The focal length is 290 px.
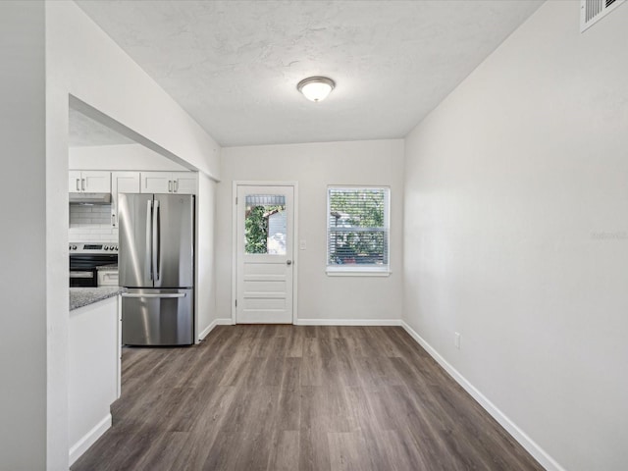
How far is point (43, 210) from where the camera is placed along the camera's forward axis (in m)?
1.38

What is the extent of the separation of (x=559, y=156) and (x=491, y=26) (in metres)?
0.99

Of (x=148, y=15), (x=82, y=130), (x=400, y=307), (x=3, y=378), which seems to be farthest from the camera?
(x=400, y=307)

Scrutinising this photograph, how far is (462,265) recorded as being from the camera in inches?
101

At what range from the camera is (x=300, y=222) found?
13.8ft

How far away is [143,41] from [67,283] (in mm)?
1557

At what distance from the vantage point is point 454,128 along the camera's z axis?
274 cm

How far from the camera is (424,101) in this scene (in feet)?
9.84

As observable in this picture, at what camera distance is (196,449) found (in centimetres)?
178

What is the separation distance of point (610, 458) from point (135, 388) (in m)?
3.10

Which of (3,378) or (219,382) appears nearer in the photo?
(3,378)

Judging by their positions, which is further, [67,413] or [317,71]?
[317,71]

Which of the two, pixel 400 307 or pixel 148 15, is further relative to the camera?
pixel 400 307

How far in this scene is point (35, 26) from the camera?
4.47 feet

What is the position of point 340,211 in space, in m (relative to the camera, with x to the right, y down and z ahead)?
(0.39, -0.35, 4.28)

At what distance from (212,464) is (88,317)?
3.72ft

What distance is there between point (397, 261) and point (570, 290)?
269 centimetres

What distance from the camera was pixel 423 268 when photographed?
3.46 metres

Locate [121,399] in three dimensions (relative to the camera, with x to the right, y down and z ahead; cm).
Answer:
(-152, 129, 231)

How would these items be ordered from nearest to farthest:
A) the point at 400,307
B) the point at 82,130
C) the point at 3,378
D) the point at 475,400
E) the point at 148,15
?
the point at 3,378 → the point at 148,15 → the point at 475,400 → the point at 82,130 → the point at 400,307

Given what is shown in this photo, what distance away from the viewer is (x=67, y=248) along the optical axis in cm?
152

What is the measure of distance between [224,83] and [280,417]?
2.66m

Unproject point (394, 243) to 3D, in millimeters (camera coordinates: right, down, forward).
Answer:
(1161, 120, 4203)
